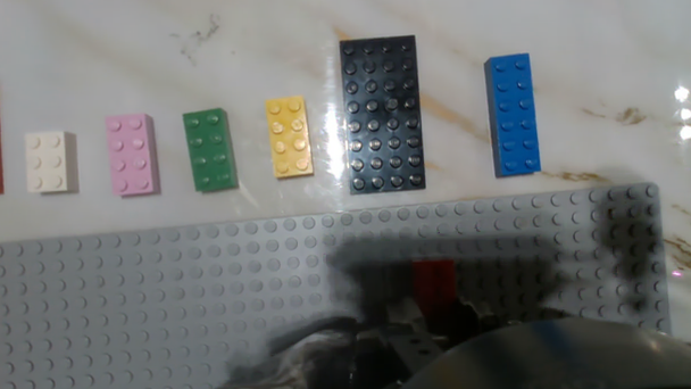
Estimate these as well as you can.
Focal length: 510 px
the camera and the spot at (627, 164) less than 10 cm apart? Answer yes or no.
No

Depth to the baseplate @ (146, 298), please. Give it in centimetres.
~21.3 cm

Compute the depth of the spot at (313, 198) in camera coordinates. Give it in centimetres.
~21.7 cm

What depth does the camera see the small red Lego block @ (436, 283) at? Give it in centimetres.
~20.9 cm

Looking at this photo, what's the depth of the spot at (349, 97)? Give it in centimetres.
~21.5 cm

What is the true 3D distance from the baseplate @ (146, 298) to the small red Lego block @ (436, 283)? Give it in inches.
~4.7 in

